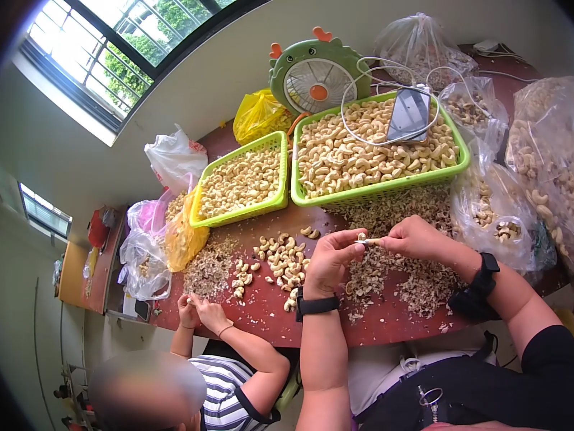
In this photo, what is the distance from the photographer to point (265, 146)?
0.613 meters

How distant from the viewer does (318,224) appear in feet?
1.607

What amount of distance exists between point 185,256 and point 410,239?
0.611m

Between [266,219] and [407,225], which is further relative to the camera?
[266,219]

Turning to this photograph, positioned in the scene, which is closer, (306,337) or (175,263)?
(306,337)

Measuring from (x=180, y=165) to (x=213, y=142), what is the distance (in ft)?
0.757

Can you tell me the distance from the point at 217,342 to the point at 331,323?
428 mm

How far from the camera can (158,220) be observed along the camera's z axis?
2.782ft

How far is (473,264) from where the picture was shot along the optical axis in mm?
217

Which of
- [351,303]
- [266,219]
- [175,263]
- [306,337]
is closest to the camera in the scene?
[306,337]

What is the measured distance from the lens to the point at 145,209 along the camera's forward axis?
0.871 m

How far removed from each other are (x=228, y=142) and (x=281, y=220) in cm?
57.9

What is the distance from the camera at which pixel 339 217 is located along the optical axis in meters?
0.463

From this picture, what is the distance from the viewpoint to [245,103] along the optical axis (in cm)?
68.0

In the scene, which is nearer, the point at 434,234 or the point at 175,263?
the point at 434,234

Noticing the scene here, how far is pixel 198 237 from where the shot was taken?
0.645m

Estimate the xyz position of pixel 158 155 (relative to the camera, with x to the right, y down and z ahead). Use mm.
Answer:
(-544, -255, 793)

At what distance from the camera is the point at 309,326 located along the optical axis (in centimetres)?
33.3

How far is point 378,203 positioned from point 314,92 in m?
0.308

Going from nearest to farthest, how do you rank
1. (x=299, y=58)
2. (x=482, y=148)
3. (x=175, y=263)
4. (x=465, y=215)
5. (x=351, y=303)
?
(x=482, y=148), (x=465, y=215), (x=351, y=303), (x=299, y=58), (x=175, y=263)

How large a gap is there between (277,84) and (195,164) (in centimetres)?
51.0

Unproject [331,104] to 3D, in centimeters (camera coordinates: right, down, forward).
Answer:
(10.9, -28.7, 51.0)

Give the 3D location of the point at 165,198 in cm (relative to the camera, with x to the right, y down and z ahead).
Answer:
(-54.3, -8.1, 88.1)
